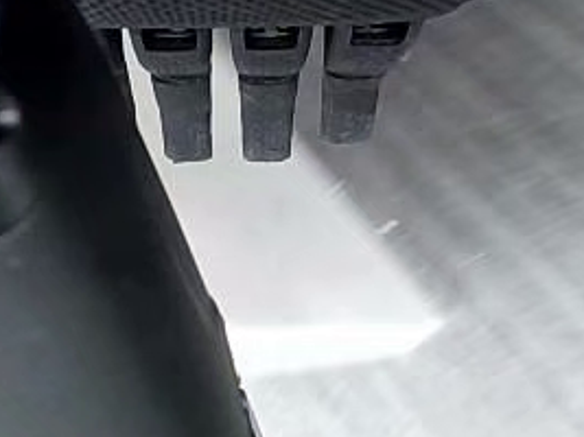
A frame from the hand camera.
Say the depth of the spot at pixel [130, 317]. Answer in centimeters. 6 cm
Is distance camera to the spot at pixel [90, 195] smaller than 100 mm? yes
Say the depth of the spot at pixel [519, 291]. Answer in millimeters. 634 mm
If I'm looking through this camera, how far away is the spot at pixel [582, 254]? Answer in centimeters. 61 cm
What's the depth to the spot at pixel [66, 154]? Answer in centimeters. 6 cm
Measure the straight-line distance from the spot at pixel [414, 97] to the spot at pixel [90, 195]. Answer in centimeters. 66 cm
